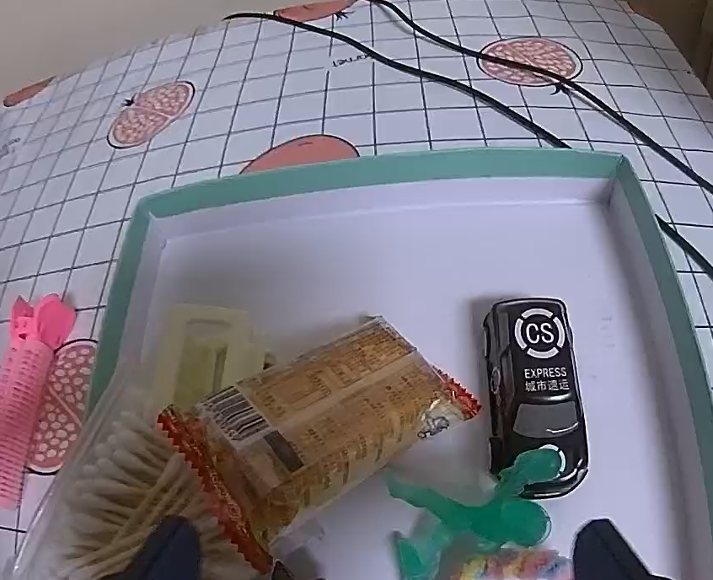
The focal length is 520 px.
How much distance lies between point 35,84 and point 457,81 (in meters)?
0.409

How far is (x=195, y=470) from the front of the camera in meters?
0.143

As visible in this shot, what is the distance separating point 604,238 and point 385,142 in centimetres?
12.5

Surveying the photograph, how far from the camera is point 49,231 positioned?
11.43 inches

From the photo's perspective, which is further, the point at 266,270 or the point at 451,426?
the point at 266,270

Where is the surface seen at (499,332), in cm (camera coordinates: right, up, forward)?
(5.0, -1.4, 17.7)

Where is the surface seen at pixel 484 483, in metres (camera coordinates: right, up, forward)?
(0.045, -0.068, 0.170)

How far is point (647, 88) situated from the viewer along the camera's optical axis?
0.923 ft

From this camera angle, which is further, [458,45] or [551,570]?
[458,45]

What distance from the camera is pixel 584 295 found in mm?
205

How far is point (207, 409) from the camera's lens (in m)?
0.137

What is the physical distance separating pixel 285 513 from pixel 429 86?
0.259 m

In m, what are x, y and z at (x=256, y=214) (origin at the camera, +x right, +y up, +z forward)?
(-0.048, 0.037, 0.247)

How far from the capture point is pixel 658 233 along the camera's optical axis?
183 millimetres

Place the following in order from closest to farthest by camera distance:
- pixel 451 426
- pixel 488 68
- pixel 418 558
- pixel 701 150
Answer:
pixel 418 558 → pixel 451 426 → pixel 701 150 → pixel 488 68

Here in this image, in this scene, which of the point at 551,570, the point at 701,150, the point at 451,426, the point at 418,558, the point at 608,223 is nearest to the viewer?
the point at 551,570

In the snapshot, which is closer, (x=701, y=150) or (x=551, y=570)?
(x=551, y=570)

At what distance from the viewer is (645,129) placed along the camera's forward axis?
26.0 cm

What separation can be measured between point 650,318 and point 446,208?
0.104m

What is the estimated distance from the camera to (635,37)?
0.317m

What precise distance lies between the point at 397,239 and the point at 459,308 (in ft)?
0.146

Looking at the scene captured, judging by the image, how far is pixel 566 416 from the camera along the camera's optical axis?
155mm

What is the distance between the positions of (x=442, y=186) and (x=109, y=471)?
0.592 feet
